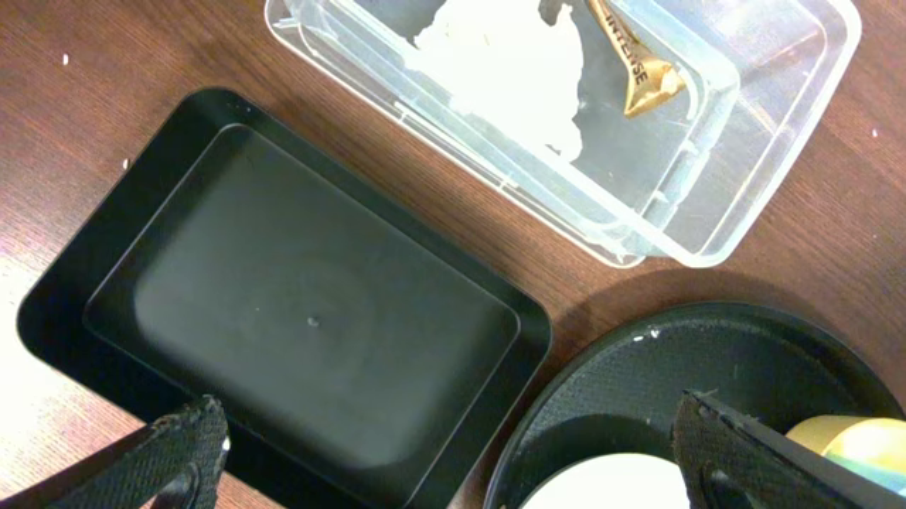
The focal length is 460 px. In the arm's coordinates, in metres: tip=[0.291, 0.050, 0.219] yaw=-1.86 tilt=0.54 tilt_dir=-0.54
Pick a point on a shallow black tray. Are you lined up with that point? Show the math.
Shallow black tray: at (283, 283)
Going straight down, the gripper lands at: (405, 325)
Offset right in the picture ≈ -0.082 m
Offset up in the picture ≈ 0.029 m
Picture right, in the arm's axes = (cos(yaw), sin(yaw)) = (cos(-1.86), sin(-1.86)) = (-0.285, -0.958)
Picture up, in the arm's axes = (-sin(yaw), cos(yaw)) = (0.958, -0.285)
Move = offset right × picture right + offset up × picture up = -0.082 × (-0.285, -0.958) + 0.029 × (0.958, -0.285) = (0.051, 0.070) m
Goal = tip + move = (0.291, 0.050) + (0.051, 0.070) = (0.342, 0.120) m
Distance to move = √(0.051² + 0.070²) = 0.087 m
Lined up (within 0.02 m)? 0.087 ≥ 0.02, so no
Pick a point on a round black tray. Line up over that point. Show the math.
Round black tray: at (637, 382)
Going straight down, the gripper lands at: (405, 325)
Offset right in the picture ≈ 0.175 m
Offset up in the picture ≈ -0.044 m
Picture right, in the arm's axes = (cos(yaw), sin(yaw)) = (cos(-1.86), sin(-1.86)) = (-0.285, -0.958)
Picture up, in the arm's axes = (-sin(yaw), cos(yaw)) = (0.958, -0.285)
Move = offset right × picture right + offset up × picture up = 0.175 × (-0.285, -0.958) + (-0.044) × (0.958, -0.285) = (-0.092, -0.155) m
Goal = tip + move = (0.291, 0.050) + (-0.092, -0.155) = (0.199, -0.105) m
Distance to move = √((-0.092)² + (-0.155)²) = 0.180 m
Lined up already (within 0.02 m)? 0.180 ≥ 0.02, so no
